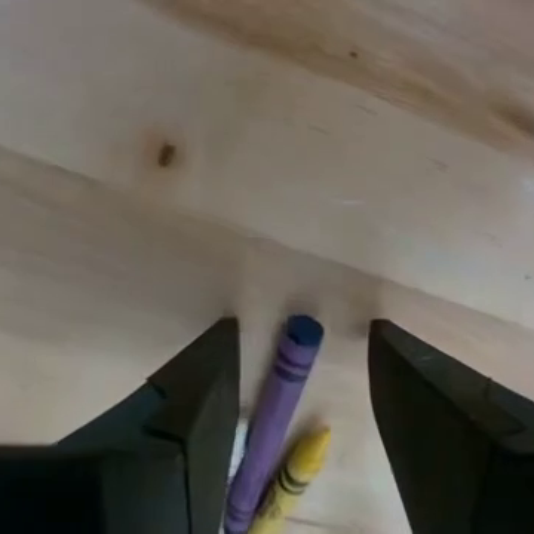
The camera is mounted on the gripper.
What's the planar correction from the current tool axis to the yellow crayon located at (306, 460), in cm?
left by 0.1, down by 3.9

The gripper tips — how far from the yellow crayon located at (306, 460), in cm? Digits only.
3.9

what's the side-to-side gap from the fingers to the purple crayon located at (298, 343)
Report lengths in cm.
left by 0.4

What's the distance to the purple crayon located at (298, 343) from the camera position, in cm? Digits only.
10.8

